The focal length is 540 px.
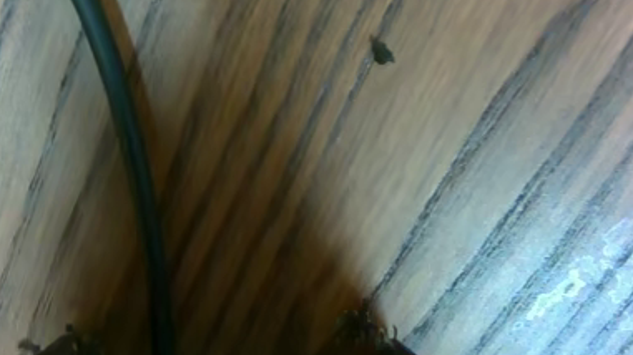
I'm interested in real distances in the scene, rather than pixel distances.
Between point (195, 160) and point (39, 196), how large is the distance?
1.08 inches

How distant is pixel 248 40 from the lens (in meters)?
0.081

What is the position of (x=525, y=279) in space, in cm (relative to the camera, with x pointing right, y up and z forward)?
(3.5, -1.7, 9.6)

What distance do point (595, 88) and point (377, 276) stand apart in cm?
4.5

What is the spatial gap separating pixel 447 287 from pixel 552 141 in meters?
0.029

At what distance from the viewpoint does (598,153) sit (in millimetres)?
92

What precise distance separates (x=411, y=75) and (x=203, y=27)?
3.3 centimetres

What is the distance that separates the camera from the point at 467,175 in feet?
0.297

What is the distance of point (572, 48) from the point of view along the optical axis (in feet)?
0.284

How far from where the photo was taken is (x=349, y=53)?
0.274 ft

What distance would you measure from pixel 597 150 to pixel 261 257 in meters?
0.056

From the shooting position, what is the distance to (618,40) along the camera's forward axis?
87mm

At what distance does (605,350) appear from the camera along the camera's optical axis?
102 millimetres

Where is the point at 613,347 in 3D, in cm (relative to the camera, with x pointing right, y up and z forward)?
(5.1, -2.9, 10.2)

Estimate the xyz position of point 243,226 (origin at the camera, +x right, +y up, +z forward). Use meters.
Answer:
(-0.012, -0.008, 0.089)

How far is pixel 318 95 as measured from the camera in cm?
8.5

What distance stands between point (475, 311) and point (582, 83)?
0.041 meters

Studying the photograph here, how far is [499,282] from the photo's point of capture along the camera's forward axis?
0.316 feet
